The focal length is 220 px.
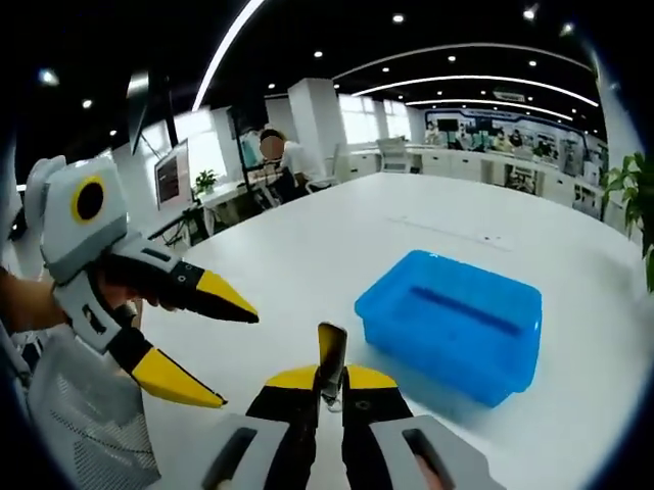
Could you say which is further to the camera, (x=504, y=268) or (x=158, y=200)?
(x=158, y=200)

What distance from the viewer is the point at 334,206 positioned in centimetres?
65.1

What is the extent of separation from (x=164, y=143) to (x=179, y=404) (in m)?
4.450

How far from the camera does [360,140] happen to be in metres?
4.612

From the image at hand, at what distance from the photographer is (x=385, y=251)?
1.218 ft

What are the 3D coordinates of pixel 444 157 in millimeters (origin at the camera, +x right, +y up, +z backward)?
(1320, 1177, -2048)

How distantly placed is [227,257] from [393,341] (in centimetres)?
42.4

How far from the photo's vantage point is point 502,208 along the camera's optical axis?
18.06 inches

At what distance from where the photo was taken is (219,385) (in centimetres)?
18.6

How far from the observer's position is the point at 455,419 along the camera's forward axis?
12.0 cm

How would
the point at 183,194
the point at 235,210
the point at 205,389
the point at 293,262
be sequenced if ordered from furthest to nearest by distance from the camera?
the point at 235,210 → the point at 183,194 → the point at 293,262 → the point at 205,389

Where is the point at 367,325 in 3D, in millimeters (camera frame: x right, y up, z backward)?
(36, -63, -197)

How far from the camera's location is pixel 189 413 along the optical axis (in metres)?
0.150

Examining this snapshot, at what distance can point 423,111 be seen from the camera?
4.648 m

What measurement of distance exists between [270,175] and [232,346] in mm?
2211

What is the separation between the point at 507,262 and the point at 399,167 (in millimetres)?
2614

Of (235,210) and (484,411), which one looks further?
(235,210)
